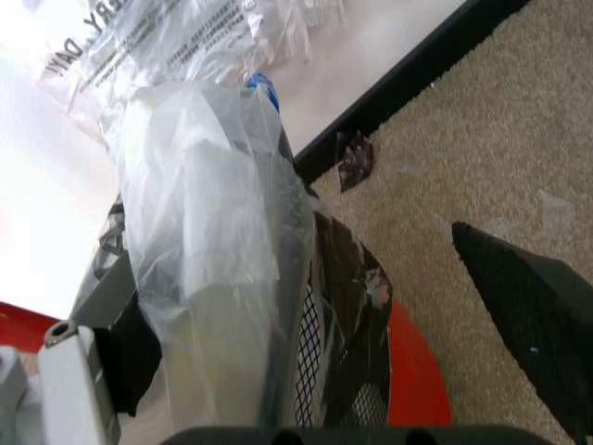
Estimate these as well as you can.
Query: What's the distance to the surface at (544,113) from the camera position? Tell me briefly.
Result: 305 mm, roughly.
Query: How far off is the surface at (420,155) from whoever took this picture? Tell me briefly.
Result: 387 mm from the camera.
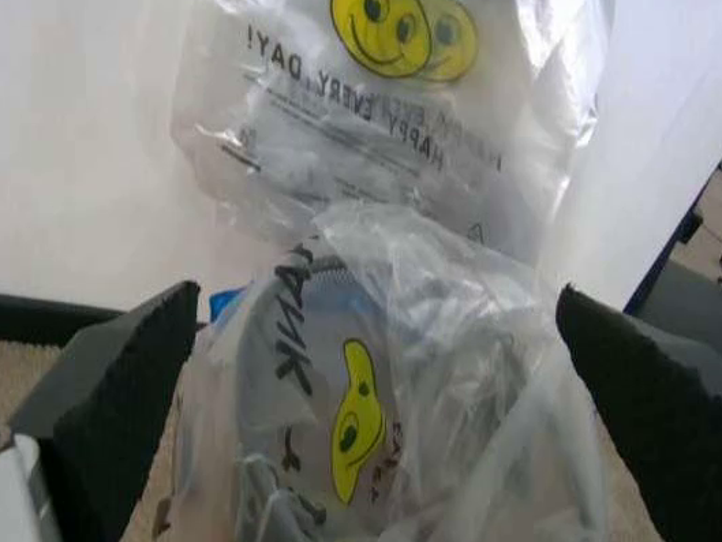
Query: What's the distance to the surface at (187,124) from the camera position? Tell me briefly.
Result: 391 mm, roughly.
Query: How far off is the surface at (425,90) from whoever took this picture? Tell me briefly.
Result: 445 mm from the camera.
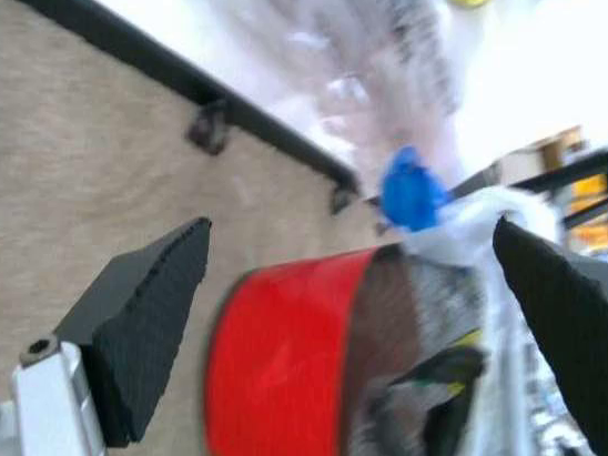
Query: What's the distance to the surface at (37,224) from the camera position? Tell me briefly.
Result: 368 mm, roughly.
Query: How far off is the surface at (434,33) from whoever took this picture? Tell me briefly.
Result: 345 mm from the camera.
